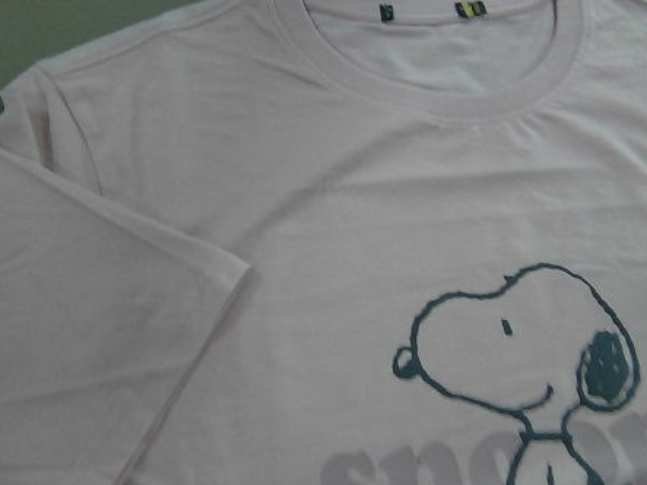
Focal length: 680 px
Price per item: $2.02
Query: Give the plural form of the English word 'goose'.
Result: The plural of 'goose' is 'geese'.
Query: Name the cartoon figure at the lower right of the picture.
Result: Snoopy, the cartoon dog
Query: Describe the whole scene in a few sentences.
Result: A pale T-shirt is spread out and fills most of the view, with its round neckline at the top and a sleeve at the left. A dark outline drawing of Snoopy is printed on the front, with faint grey lettering behind it. A bit of greenish-grey background shows at the top left.
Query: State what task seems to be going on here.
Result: Probably folding or laying out a T-shirt
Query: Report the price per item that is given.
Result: The price per item is $2.02.
Query: Tell me how far into the scene the collar at (425, 63) sits, measured from the camera. Measure in inches. Roughly is fine. Say it as you would aloud.
Result: fifteen inches
